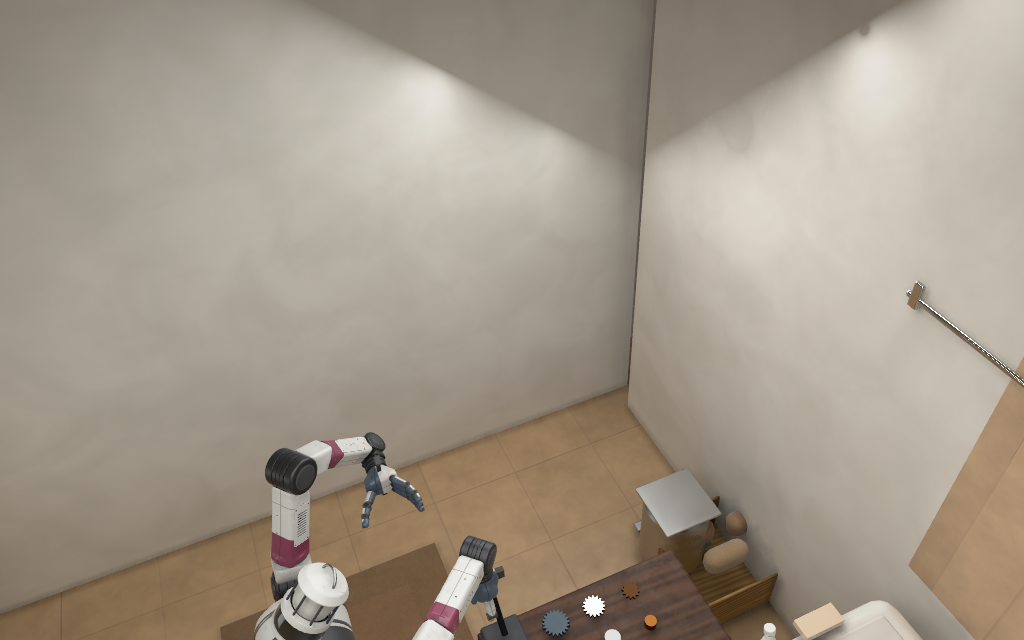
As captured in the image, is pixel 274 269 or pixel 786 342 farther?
pixel 274 269

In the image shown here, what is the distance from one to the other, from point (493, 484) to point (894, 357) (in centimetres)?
213.5

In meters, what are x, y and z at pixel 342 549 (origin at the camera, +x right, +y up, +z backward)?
(-0.778, -1.054, -3.594)

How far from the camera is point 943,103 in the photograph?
69.25 inches

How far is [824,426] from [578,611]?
0.994 meters

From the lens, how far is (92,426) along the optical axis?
3.027 m

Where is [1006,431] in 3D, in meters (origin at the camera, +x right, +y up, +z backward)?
(1.184, -0.267, -1.874)

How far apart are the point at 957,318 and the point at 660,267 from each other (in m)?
1.482

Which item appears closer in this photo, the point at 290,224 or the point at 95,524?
the point at 290,224

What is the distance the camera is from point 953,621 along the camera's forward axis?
2258 millimetres

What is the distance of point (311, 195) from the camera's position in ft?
9.154

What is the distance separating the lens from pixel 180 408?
123.72 inches

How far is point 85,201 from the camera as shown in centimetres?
248.6

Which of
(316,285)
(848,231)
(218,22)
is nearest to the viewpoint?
(848,231)

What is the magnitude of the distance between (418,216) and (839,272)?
1.539 metres

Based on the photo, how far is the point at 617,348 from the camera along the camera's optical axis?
13.189ft

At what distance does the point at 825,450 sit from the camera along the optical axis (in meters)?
2.591

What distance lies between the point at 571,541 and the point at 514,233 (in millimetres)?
1425

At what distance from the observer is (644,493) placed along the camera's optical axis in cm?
327.8

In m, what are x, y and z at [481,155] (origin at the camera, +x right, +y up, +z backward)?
(-0.116, 0.624, -2.971)

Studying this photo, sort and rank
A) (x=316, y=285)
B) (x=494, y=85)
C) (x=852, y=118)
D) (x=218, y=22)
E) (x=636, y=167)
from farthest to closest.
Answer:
(x=636, y=167) > (x=316, y=285) > (x=494, y=85) > (x=218, y=22) > (x=852, y=118)

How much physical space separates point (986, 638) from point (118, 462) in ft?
10.169
